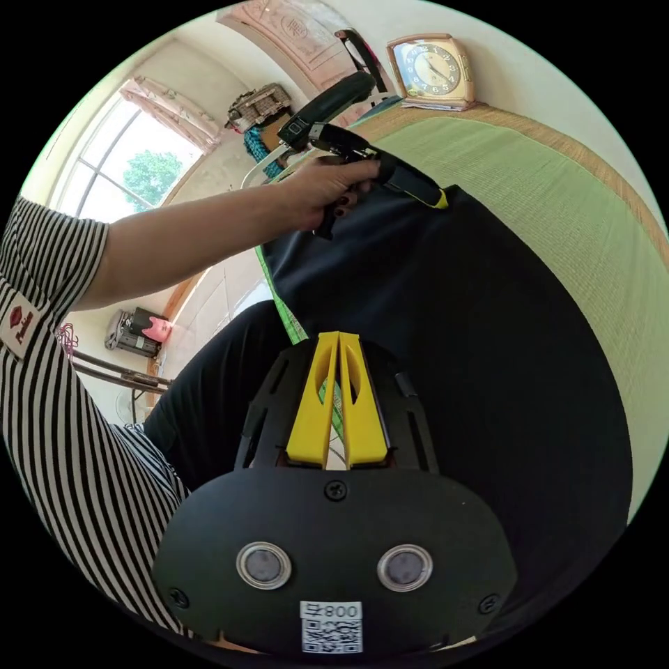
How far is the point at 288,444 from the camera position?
0.06m

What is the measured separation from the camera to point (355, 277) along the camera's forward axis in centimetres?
22.9

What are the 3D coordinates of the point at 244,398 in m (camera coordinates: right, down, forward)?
(-0.132, 0.085, 0.255)

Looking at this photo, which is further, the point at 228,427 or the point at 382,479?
the point at 228,427

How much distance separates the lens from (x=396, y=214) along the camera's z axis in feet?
0.74

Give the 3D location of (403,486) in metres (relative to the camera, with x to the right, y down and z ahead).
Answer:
(0.019, 0.041, 0.044)

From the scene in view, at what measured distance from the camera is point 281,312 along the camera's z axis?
0.28 meters

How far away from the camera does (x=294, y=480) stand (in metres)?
0.05

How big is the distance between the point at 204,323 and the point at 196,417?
5.884 feet

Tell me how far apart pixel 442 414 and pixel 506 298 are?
0.425 ft

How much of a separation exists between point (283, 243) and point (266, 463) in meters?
0.35

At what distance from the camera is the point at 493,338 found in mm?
148

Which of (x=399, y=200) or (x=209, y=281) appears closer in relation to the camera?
(x=399, y=200)

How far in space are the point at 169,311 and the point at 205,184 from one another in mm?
2032

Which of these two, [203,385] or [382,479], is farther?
[203,385]

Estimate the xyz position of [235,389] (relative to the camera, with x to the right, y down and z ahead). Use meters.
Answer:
(-0.145, 0.073, 0.253)

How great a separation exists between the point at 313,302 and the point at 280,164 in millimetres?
2106

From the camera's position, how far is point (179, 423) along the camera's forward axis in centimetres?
22.4

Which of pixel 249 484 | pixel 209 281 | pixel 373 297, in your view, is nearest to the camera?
pixel 249 484

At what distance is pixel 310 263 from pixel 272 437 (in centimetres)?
25.2

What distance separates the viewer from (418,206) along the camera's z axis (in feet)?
0.70

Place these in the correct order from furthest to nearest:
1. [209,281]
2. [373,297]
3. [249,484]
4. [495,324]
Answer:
1. [209,281]
2. [373,297]
3. [495,324]
4. [249,484]

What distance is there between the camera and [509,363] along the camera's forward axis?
138 mm
